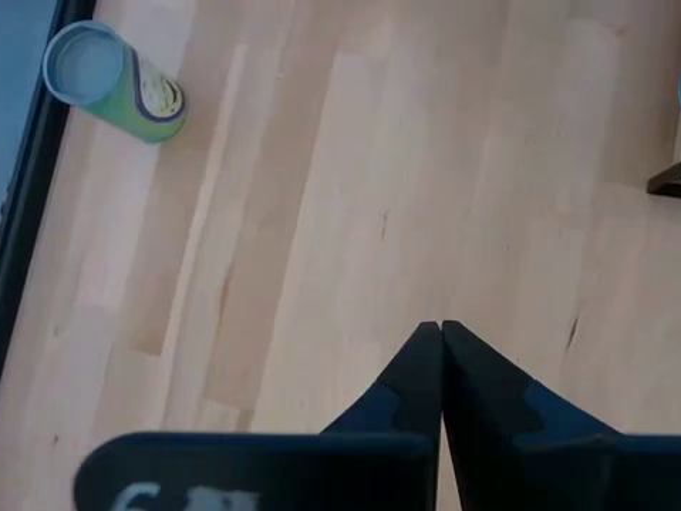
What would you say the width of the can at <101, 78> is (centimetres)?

Width-wise, the can at <101, 78> comes in at 5.8 cm.

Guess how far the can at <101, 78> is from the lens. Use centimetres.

The depth of the can at <101, 78> is 33.8 cm.

